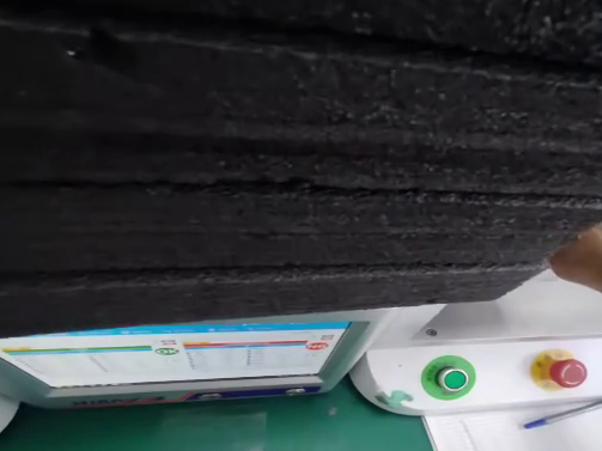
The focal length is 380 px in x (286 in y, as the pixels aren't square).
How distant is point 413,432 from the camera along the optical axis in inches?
13.16

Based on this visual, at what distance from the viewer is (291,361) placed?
27.8 cm

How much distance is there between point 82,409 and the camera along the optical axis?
32.1cm

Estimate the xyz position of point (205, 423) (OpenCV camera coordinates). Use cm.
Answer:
(-9.5, 25.2, 32.4)

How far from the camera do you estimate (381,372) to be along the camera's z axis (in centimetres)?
32.6

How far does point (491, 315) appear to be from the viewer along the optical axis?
0.377 metres

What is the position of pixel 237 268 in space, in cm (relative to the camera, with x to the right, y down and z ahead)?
(-2.0, 1.8, 12.1)

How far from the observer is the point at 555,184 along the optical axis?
0.381 ft

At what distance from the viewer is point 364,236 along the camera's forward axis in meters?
0.119

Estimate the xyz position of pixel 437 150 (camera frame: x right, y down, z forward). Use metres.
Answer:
(0.032, -0.022, 0.098)

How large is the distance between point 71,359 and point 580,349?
507mm

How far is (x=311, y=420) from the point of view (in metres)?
0.337

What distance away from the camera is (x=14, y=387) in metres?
0.273

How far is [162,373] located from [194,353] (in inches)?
2.02
